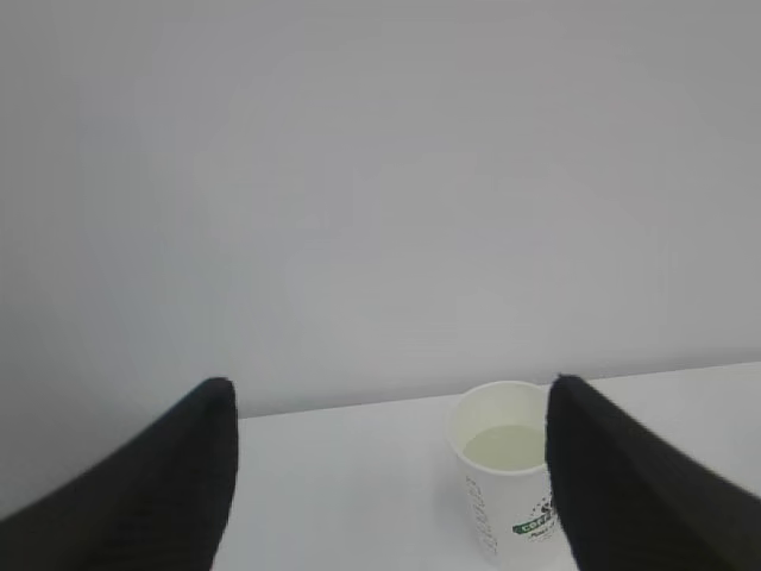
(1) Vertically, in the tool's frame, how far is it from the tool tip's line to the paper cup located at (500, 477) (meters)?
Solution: 0.178 metres down
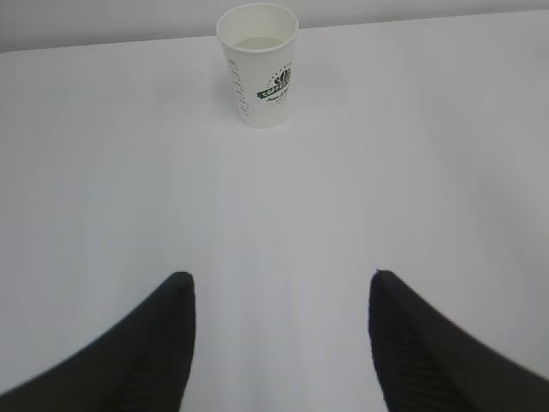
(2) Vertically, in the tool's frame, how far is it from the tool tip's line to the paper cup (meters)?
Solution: 0.040 metres up
